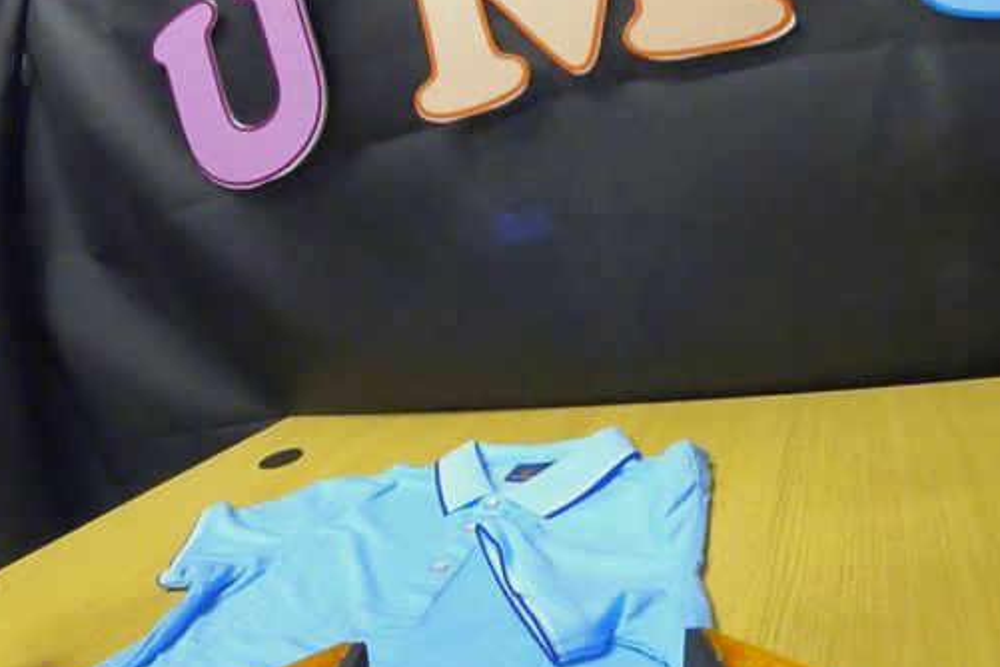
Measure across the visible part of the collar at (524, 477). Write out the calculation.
Physical span ~ 14.4 cm
Endpoints: (437, 486), (618, 468)
Apparent span = sqrt((618 - 437)**2 + (486 - 468)**2) = 182 px
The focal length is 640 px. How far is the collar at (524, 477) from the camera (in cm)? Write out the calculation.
Distance from the camera = focal length * physical span / apparent span = 640 * 14.4 / 182 = 50.6 cm
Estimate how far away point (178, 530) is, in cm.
52.9
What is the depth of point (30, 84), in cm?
76.2
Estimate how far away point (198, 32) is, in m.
0.627
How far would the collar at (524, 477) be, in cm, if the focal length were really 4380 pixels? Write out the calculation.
Distance from the camera = focal length * physical span / apparent span = 4380 * 14.4 / 182 = 346.5 cm
